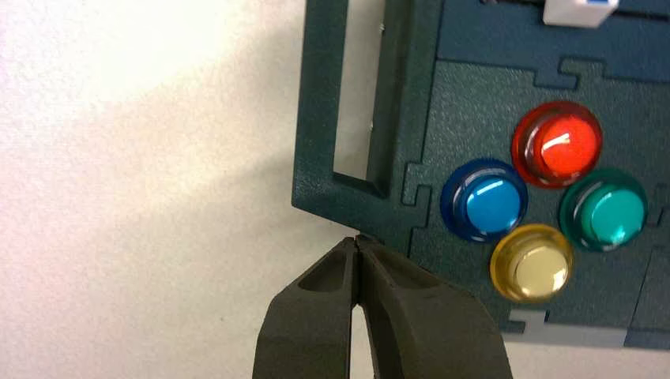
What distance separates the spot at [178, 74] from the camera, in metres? 0.180 metres
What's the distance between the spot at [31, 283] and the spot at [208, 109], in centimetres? 14.8 centimetres
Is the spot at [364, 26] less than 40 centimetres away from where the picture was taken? Yes
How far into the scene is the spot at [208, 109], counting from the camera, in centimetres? 18.5 centimetres
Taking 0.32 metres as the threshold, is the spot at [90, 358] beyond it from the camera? No
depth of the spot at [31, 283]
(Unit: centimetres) 19.9 centimetres
